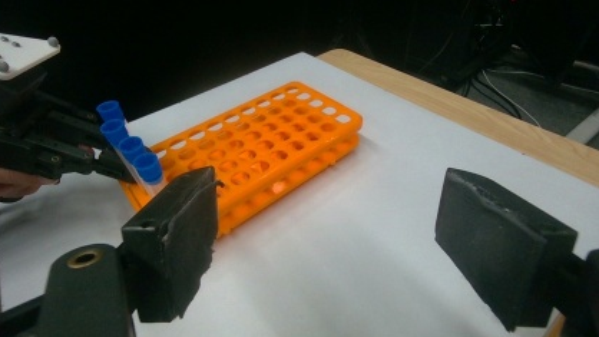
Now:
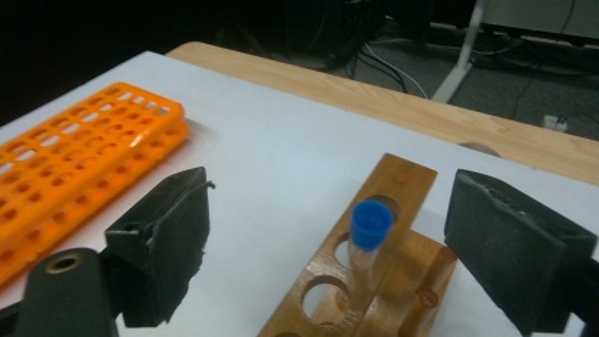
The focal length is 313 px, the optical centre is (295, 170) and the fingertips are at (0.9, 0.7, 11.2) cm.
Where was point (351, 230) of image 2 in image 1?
out of view
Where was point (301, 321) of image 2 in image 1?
out of view
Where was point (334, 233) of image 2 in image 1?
out of view
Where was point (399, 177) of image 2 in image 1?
out of view
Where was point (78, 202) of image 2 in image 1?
[265, 191]
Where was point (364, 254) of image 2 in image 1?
out of view
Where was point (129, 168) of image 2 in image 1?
[306, 168]
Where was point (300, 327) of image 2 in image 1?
out of view
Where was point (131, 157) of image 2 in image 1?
[312, 158]
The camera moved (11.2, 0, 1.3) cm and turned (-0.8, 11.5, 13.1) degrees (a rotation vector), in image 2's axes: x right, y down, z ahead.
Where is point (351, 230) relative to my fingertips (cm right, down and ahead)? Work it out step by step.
In image 1: out of view, so can't triangulate
Estimated depth ≈ 12.8 cm
Right of the camera = (x − centre x) × depth / focal length = (351 − 295) × 12.8 / 313 = 2.3 cm
Down from the camera = (y − centre y) × depth / focal length = (230 − 170) × 12.8 / 313 = 2.5 cm
From the fingertips = (right, down, depth) − fingertips = (2.3, 2.5, 12.8) − (0.9, 0.7, 11.2) = (1.4, 1.8, 1.6) cm
Between the fingers? no
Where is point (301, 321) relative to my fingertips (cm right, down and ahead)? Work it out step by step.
In image 1: out of view, so can't triangulate
Estimated depth ≈ 13.7 cm
Right of the camera = (x − centre x) × depth / focal length = (301 − 295) × 13.7 / 313 = 0.3 cm
Down from the camera = (y − centre y) × depth / focal length = (321 − 170) × 13.7 / 313 = 6.6 cm
From the fingertips = (right, down, depth) − fingertips = (0.3, 6.6, 13.7) − (0.9, 0.7, 11.2) = (-0.6, 5.9, 2.5) cm
Between the fingers? no
